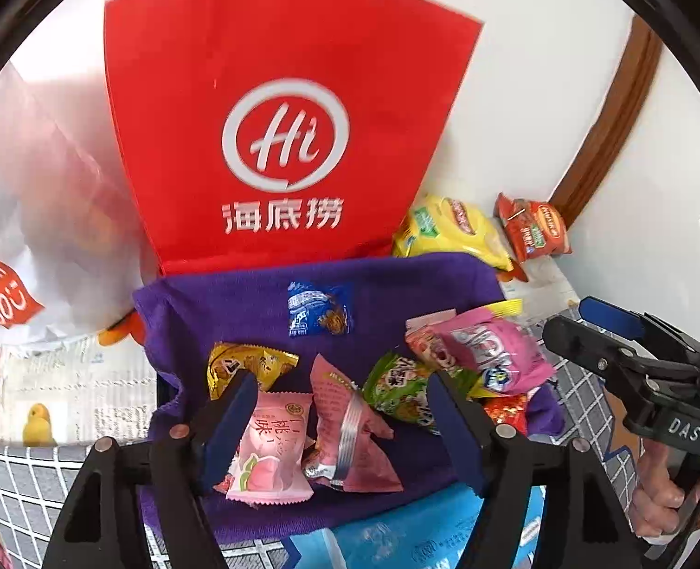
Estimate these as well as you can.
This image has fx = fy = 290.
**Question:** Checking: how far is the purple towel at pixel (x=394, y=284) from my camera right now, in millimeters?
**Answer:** The camera is 293 mm from the purple towel at pixel (x=394, y=284).

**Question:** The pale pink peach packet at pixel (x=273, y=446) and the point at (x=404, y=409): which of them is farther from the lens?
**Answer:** The point at (x=404, y=409) is farther.

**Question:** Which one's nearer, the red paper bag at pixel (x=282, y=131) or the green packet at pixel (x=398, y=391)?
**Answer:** The red paper bag is closest.

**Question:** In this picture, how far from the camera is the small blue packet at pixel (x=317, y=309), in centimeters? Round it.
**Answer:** Around 25 cm.

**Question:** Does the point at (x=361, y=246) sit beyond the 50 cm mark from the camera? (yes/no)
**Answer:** no

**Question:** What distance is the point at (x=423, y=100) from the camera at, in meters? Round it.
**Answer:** It's 0.16 m away.

